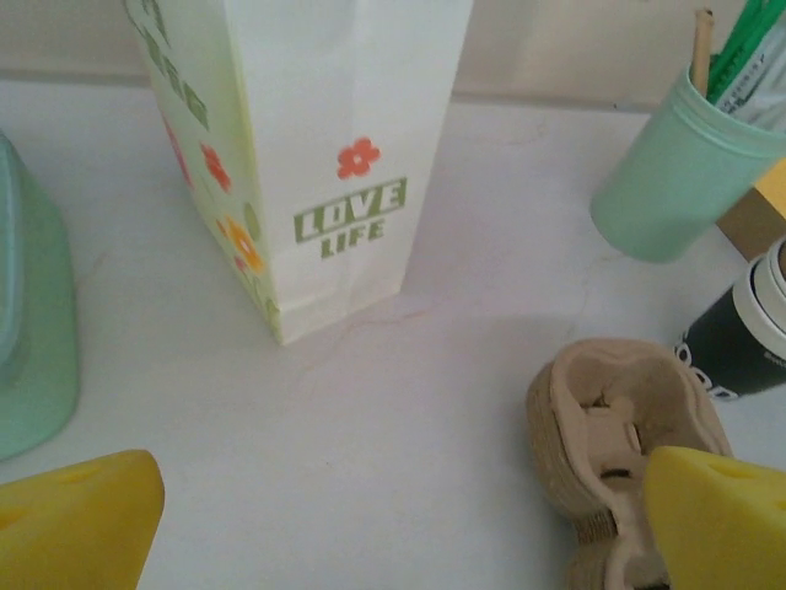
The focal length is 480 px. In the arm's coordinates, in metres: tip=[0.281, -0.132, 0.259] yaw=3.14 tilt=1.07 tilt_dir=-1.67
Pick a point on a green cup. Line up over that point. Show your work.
Green cup: at (696, 159)
Spot straight below the gripper: (333, 578)
Offset right in the image ≈ 0.261 m
Offset up in the image ≈ 0.278 m
Image right, in the arm's axes = (cos(yaw), sin(yaw)) = (cos(3.14), sin(3.14)) = (-1.000, 0.002)
Image up, in the arm's axes = (-sin(yaw), cos(yaw)) = (-0.002, -1.000)
Move = offset right × image right + offset up × image up = 0.261 × (-1.000, 0.002) + 0.278 × (-0.002, -1.000) = (-0.262, -0.277) m
Goal = tip + move = (0.281, -0.132) + (-0.262, -0.277) = (0.019, -0.409) m
Distance to move = √((-0.262)² + (-0.277)²) = 0.381 m
Lined up before moving (within 0.02 m)? 0.381 ≥ 0.02, so no
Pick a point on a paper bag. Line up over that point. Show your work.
Paper bag: at (301, 107)
Spot straight below the gripper: (333, 578)
Offset right in the image ≈ -0.036 m
Offset up in the image ≈ 0.159 m
Image right, in the arm's axes = (cos(yaw), sin(yaw)) = (cos(3.14), sin(3.14)) = (-1.000, 0.002)
Image up, in the arm's axes = (-sin(yaw), cos(yaw)) = (-0.002, -1.000)
Move = offset right × image right + offset up × image up = -0.036 × (-1.000, 0.002) + 0.159 × (-0.002, -1.000) = (0.036, -0.159) m
Goal = tip + move = (0.281, -0.132) + (0.036, -0.159) = (0.317, -0.291) m
Distance to move = √(0.036² + (-0.159)²) = 0.163 m
Lined up before moving (within 0.02 m)? 0.163 ≥ 0.02, so no
